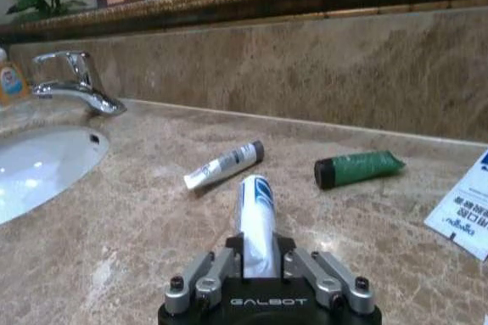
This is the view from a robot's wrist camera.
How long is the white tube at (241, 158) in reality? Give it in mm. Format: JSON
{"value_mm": 113}

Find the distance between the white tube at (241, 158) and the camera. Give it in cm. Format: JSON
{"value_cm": 37.8}

